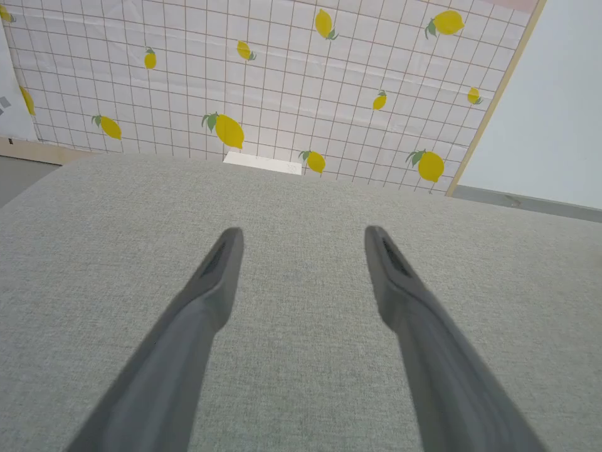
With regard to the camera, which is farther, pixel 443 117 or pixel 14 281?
pixel 443 117

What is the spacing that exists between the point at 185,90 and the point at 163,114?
98mm

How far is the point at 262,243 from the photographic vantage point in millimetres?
258

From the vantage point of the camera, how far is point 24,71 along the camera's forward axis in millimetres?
742

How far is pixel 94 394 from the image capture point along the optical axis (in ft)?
0.495

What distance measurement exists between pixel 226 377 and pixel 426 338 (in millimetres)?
135

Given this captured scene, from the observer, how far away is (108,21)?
680mm

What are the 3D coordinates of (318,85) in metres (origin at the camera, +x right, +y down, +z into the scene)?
(0.044, -0.363, 0.776)

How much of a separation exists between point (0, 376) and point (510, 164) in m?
1.352

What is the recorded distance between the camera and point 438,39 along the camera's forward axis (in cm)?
71.3

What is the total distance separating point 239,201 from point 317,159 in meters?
0.625

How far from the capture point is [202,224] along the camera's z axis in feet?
0.880

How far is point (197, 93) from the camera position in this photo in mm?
784

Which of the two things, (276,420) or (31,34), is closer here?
(276,420)

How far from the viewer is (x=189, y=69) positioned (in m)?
0.750

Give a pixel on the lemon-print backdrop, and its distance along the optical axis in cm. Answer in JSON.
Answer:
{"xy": [267, 82], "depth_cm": 76.9}

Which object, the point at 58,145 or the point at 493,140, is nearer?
the point at 58,145

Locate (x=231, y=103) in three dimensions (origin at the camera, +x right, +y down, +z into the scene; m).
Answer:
(-0.188, -0.329, 0.803)
